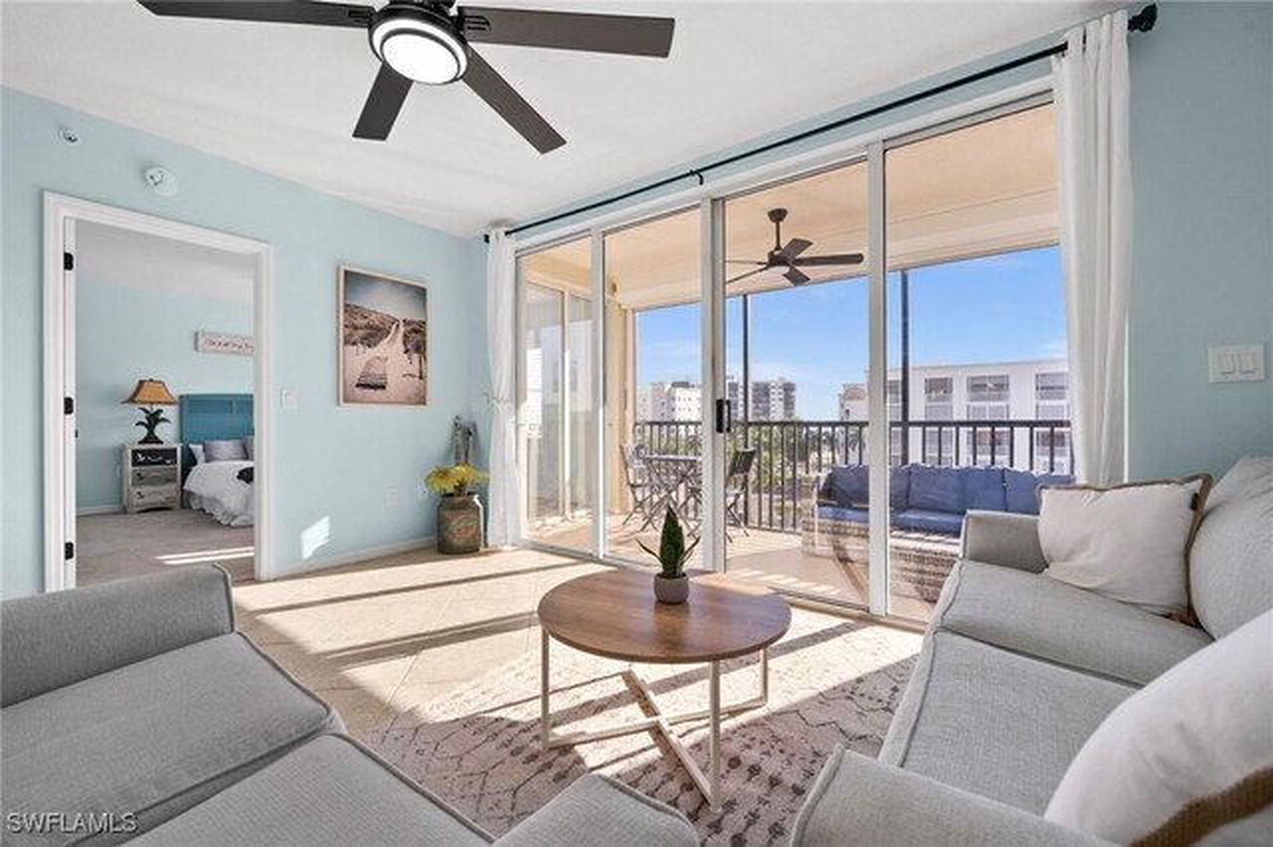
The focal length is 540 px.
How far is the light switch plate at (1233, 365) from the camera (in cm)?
190.9
